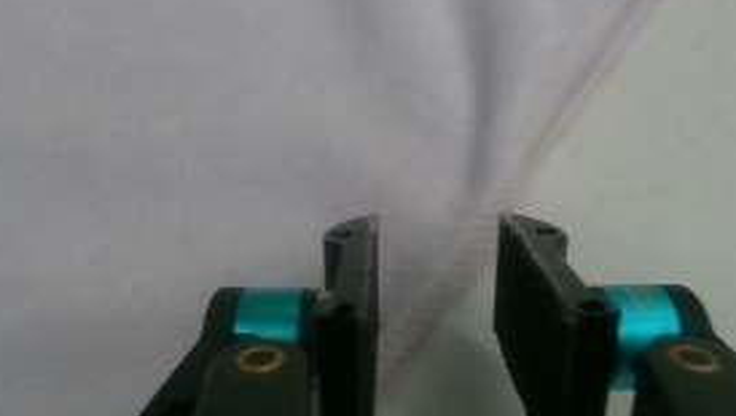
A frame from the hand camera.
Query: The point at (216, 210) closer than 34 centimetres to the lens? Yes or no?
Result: Yes.
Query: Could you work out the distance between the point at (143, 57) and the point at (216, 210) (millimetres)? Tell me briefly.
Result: distance from the point at (143, 57) to the point at (216, 210) is roughly 58 millimetres
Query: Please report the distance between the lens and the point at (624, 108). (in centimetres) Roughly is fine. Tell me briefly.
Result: The estimated depth of the point at (624, 108) from the camera is 17 centimetres.
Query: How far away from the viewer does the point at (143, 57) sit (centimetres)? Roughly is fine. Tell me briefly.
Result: The point at (143, 57) lies at roughly 19 centimetres from the camera.
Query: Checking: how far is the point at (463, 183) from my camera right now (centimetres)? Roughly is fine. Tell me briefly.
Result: The depth of the point at (463, 183) is 16 centimetres.
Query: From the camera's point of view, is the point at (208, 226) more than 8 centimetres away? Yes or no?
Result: Yes.
